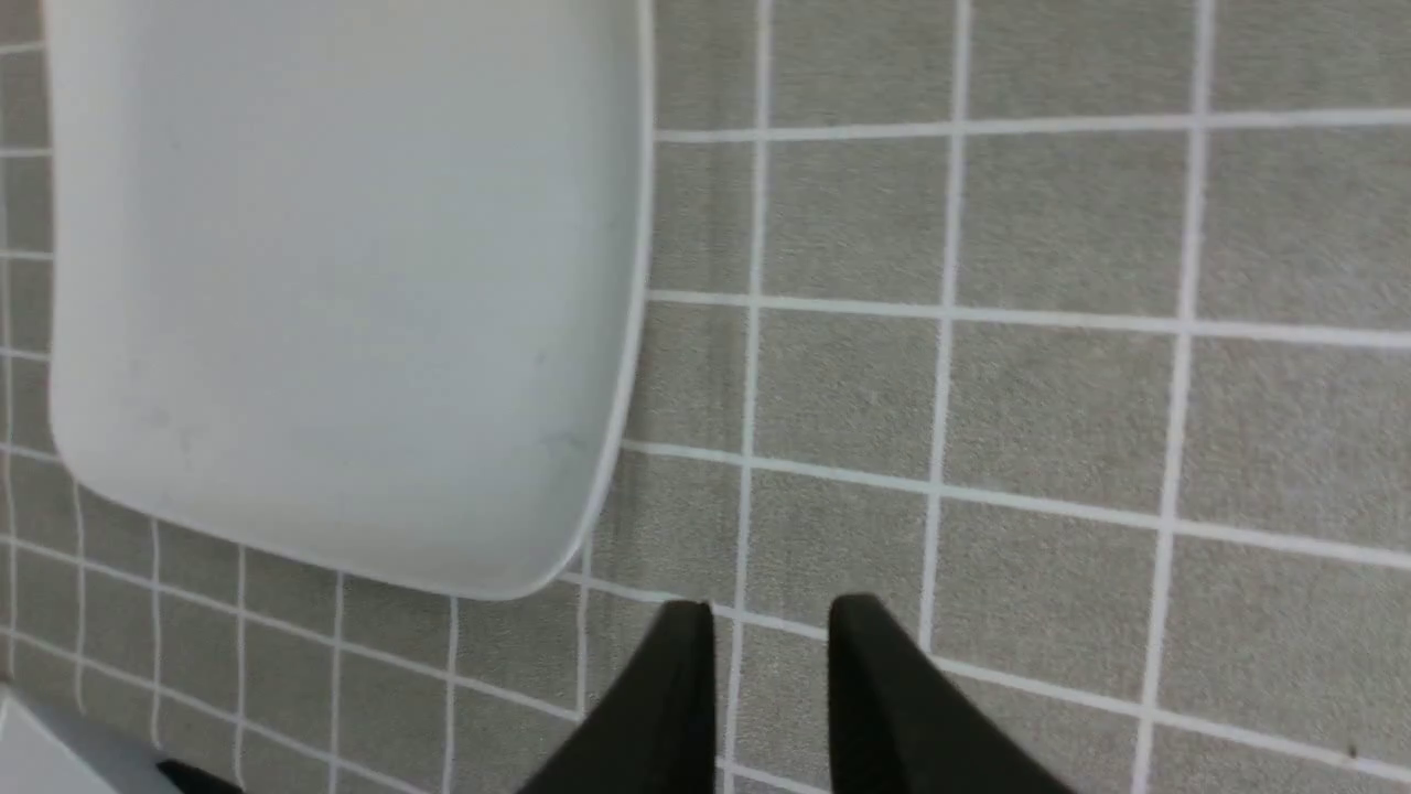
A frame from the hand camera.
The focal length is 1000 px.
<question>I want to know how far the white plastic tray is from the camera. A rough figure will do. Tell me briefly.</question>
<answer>It's about 31 cm away.</answer>
